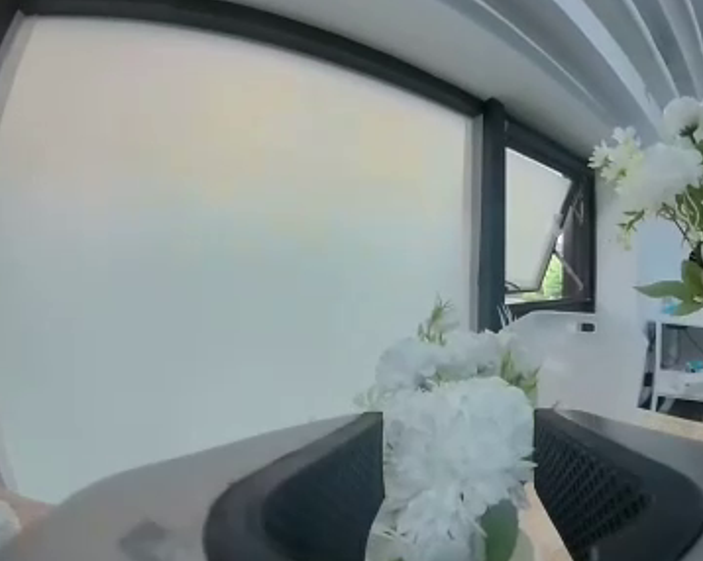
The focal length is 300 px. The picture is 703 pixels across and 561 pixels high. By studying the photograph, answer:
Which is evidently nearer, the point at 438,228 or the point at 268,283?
the point at 268,283

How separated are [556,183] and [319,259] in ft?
4.477

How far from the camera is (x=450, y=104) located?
935 millimetres

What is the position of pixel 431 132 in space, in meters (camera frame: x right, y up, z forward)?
(0.252, 0.524, 0.946)

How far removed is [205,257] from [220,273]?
0.173ft

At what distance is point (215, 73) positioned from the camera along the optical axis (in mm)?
698

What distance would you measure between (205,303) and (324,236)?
34.9 cm

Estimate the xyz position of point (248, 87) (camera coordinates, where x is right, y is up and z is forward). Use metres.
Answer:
(-0.302, 0.499, 0.735)

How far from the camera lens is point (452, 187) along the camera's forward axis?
99.6cm

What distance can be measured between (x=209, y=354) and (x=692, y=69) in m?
1.944

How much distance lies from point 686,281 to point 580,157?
156.6cm

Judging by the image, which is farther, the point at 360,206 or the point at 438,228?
the point at 438,228

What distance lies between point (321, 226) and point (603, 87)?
1.349 m

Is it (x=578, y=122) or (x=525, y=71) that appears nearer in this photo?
(x=525, y=71)

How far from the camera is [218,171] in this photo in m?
0.736

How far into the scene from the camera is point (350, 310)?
0.885 m

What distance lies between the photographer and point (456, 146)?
0.993 metres

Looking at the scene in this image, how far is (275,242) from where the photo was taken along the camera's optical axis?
0.800 m

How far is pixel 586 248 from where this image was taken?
1.279 metres

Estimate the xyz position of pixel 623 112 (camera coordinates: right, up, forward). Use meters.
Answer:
(1.301, 0.888, 0.941)

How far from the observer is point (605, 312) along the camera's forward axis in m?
1.207
